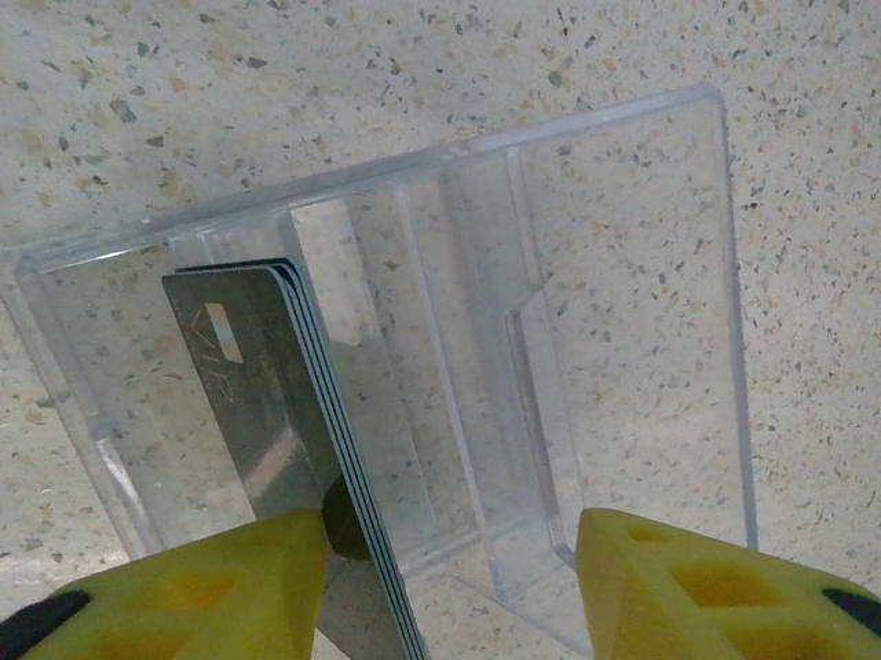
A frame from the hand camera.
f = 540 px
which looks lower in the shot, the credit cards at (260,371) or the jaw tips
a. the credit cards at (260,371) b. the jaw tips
b
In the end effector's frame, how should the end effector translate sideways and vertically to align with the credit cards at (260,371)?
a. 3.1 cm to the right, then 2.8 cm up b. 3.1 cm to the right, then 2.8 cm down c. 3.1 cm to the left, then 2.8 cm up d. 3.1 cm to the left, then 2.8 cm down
c
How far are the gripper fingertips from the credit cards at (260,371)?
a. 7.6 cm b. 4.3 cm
b
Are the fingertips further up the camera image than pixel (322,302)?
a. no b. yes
a
